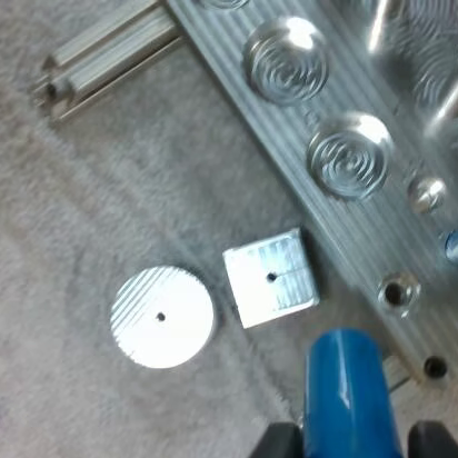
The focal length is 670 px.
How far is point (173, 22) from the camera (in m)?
0.32
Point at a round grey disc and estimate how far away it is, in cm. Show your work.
Position in the image: (161, 310)
Edge pixels: (125, 353), (198, 280)
Size in the image = √((198 − 125)² + (353 − 280)²) = 103 px
Real size ≈ 5.1 cm
Depth = focal length × real size ÷ size in the image = 670 × 5.1 ÷ 103 = 33.2 cm
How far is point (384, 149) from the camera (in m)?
0.31
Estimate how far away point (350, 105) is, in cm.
31.4
